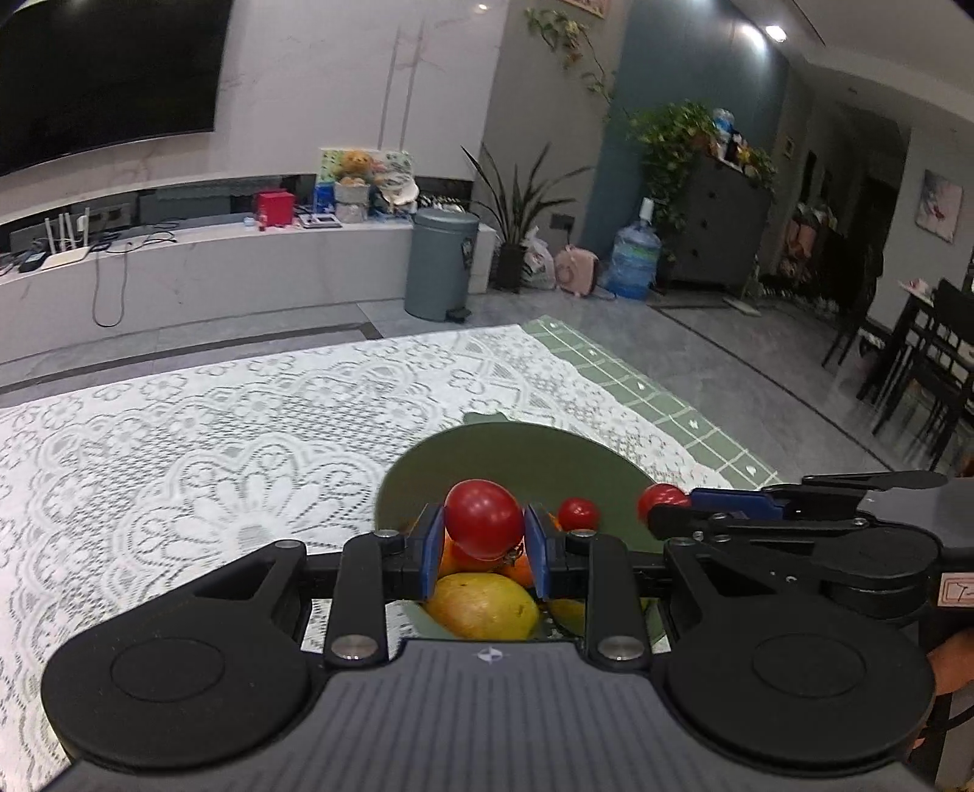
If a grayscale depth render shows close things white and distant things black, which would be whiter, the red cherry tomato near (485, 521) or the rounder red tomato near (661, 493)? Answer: the red cherry tomato
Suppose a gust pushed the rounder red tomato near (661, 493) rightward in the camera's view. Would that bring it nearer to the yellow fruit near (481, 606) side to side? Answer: no
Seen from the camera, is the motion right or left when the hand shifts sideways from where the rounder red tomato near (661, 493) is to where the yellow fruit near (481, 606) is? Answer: left
